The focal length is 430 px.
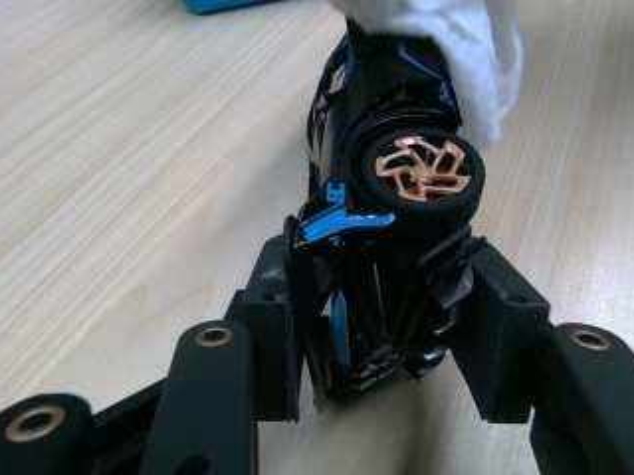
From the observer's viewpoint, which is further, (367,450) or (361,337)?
(367,450)

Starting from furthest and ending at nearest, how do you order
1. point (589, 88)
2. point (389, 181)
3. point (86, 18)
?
point (86, 18) > point (589, 88) > point (389, 181)

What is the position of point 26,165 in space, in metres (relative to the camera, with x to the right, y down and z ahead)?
(-0.130, -0.033, 0.198)

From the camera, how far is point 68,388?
0.129m

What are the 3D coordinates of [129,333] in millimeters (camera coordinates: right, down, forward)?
(-59, 30, 138)

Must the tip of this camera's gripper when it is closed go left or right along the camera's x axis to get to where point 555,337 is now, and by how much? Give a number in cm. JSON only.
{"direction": "right", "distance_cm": 2.3}

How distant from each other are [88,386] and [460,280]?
114 mm

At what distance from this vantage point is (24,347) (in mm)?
140

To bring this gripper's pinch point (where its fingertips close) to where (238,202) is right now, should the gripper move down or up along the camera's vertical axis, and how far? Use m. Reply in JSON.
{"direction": "up", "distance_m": 0.021}

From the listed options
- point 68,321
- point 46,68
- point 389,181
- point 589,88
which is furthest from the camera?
point 46,68

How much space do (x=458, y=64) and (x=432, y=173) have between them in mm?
37

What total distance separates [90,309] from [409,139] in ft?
0.411

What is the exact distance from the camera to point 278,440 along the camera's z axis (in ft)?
0.369

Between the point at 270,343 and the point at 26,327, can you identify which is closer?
the point at 270,343

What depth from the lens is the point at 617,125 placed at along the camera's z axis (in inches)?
6.60

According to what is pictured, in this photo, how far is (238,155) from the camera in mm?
184

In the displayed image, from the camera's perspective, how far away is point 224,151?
0.614 feet

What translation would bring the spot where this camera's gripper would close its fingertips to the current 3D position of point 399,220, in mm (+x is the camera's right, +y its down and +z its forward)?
(-3, -10, -50)

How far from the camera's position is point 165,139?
197 millimetres

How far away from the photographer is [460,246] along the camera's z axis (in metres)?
0.069

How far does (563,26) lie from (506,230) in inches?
5.71

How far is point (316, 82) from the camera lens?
21.1 cm

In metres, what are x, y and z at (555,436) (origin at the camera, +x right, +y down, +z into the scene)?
(0.037, 0.031, 0.064)

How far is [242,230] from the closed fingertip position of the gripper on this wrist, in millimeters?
62

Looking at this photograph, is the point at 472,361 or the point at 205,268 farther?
the point at 205,268

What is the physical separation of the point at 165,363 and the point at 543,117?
6.78 inches

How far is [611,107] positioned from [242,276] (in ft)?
0.544
